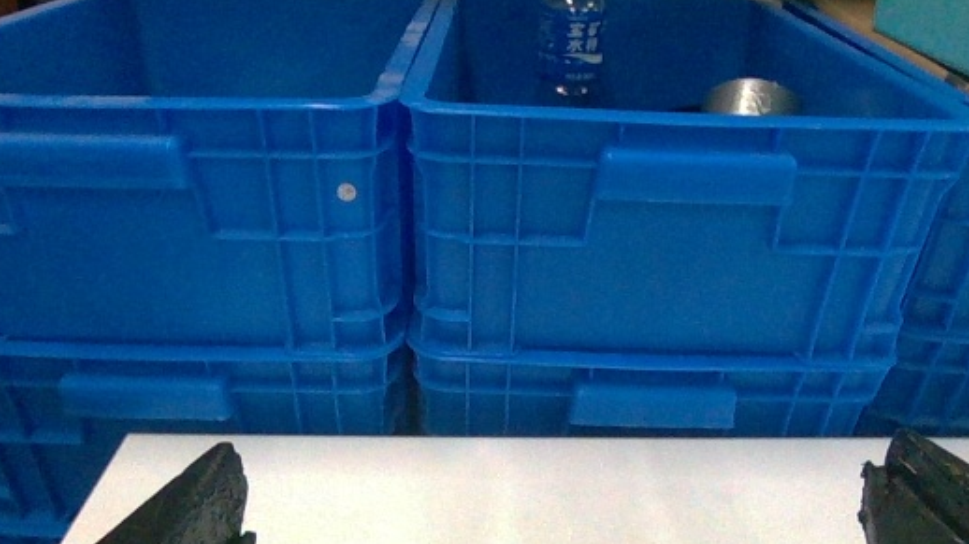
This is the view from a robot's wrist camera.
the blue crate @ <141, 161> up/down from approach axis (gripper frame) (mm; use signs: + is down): 64
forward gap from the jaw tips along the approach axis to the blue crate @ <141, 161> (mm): 296
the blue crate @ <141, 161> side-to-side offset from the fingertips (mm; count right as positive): -189
